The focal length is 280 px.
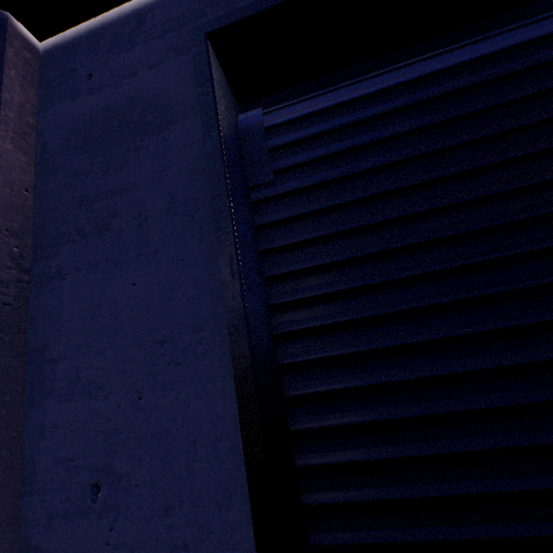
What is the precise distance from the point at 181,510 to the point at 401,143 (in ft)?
5.66

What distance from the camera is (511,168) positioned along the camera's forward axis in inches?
46.4

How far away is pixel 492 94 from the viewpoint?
1259 mm

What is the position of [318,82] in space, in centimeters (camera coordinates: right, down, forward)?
(24, -111, 159)

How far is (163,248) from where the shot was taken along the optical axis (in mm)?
1150

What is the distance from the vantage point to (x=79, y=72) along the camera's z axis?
4.91 ft

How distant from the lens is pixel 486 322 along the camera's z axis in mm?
1086

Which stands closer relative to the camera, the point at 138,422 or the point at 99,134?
the point at 138,422

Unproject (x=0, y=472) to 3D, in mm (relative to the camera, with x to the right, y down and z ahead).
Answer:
(-1030, 730, 1031)

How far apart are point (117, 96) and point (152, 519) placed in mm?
1835

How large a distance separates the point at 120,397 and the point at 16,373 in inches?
19.4

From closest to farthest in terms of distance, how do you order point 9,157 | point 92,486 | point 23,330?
point 92,486, point 23,330, point 9,157

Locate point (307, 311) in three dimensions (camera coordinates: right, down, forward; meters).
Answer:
(0.14, 0.16, 1.25)

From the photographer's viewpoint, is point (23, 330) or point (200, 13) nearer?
point (23, 330)

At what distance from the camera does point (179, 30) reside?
1.39m

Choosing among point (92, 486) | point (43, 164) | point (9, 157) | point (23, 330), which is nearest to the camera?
point (92, 486)

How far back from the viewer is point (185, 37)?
1366 mm

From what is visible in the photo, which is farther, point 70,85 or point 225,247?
point 70,85

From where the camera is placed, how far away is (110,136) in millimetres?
1349

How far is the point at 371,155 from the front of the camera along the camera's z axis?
1331 mm

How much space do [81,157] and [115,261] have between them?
0.61m

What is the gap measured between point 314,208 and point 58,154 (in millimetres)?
1327

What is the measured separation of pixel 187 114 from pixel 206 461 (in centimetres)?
142
